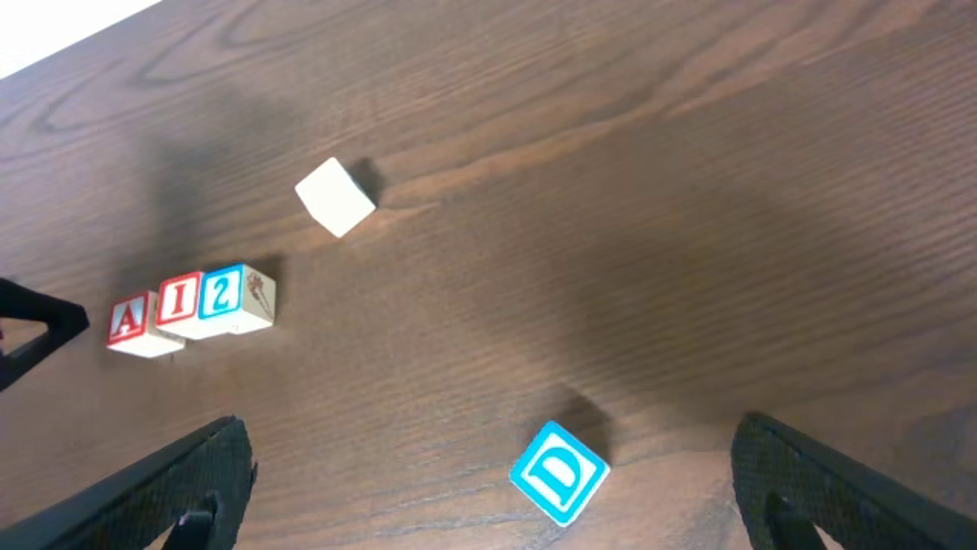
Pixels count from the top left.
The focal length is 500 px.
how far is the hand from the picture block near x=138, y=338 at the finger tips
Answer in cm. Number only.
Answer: 28.1
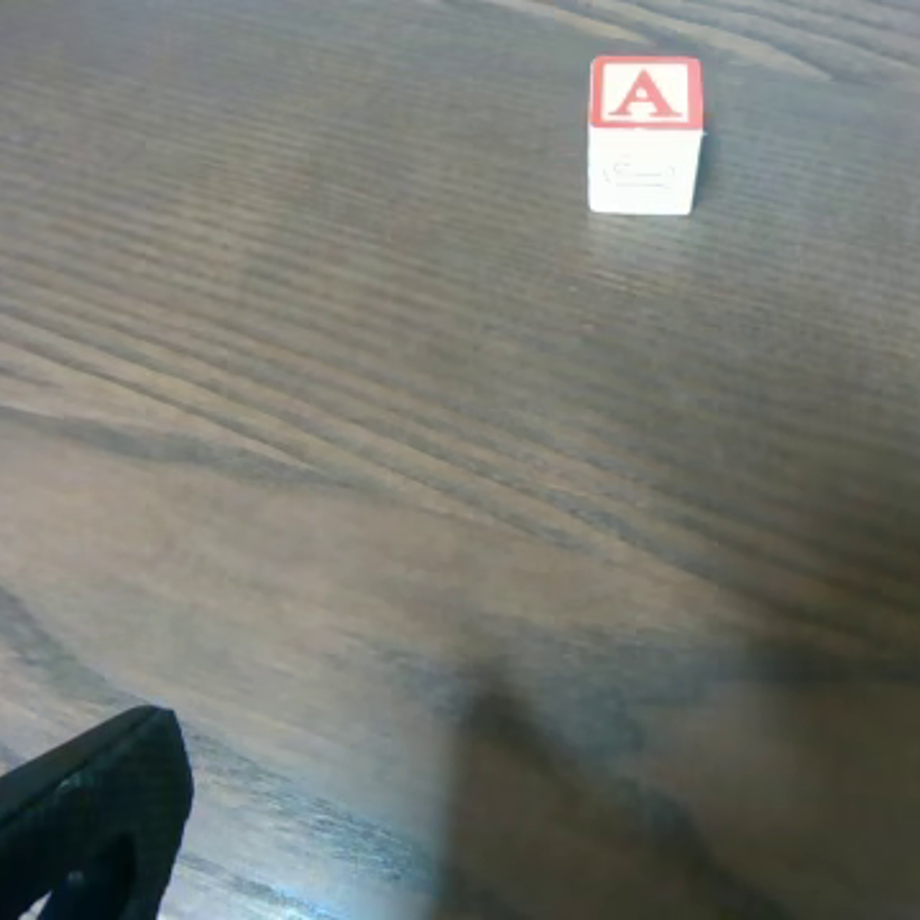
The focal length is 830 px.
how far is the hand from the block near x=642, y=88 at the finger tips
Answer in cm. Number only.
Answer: 18.6
